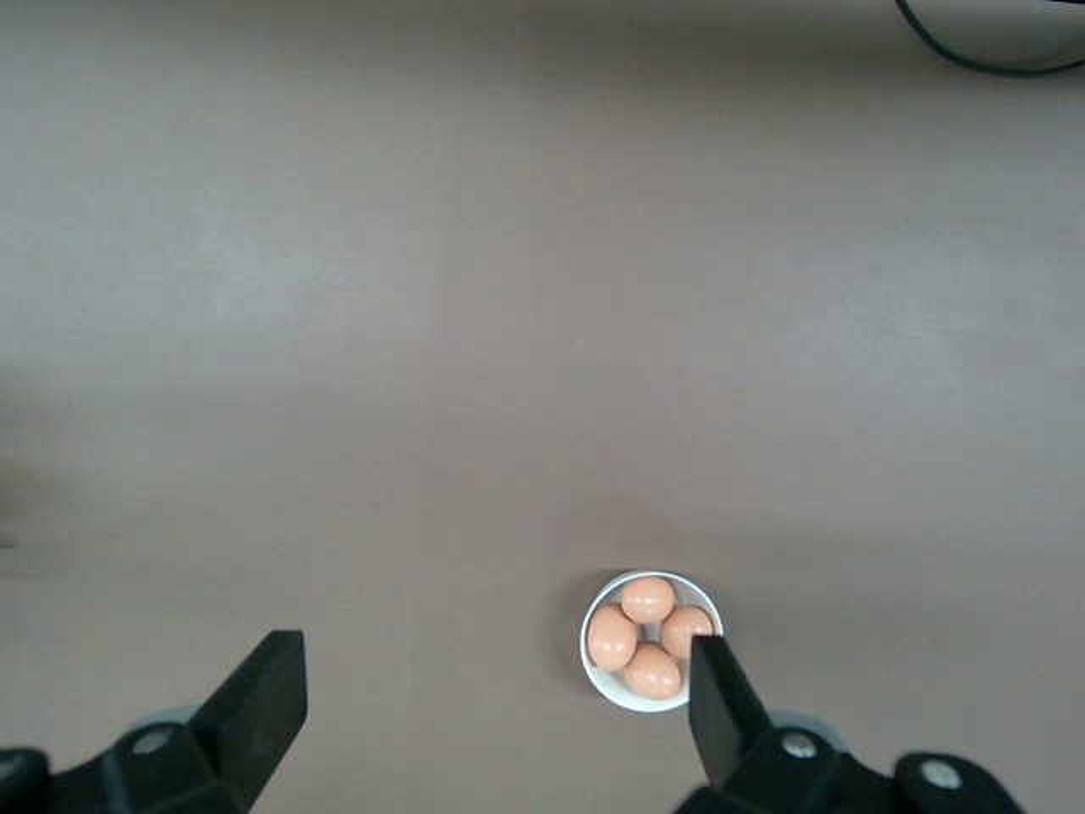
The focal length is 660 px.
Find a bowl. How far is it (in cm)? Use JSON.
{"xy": [687, 594], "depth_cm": 56.2}
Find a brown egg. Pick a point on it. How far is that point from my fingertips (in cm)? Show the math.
Where the fingertips would meet: at (503, 648), depth ≈ 16.4 cm
Brown egg: at (653, 677), depth ≈ 52.2 cm
Forward = object depth − fingertip depth = 52.2 − 16.4 = 35.8 cm
Right of the fingertips ≈ 9.6 cm
Down from the fingertips ≈ 15.4 cm
Total distance = √(forward² + right² + down²) = √(35.8² + 9.6² + 15.4²) = 40.1 cm
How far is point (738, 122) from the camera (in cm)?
55.4
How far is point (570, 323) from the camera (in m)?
0.562
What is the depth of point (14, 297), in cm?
55.4
